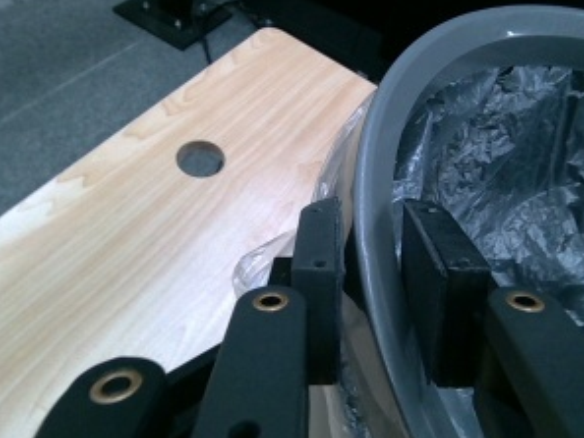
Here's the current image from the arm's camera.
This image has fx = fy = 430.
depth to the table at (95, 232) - 39.7cm.
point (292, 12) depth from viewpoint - 146.0cm.
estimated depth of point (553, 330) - 6.1cm.
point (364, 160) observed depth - 11.1cm.
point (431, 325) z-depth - 7.8cm.
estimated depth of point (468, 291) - 7.3cm.
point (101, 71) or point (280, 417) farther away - Point (101, 71).
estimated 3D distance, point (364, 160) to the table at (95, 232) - 34.6cm.
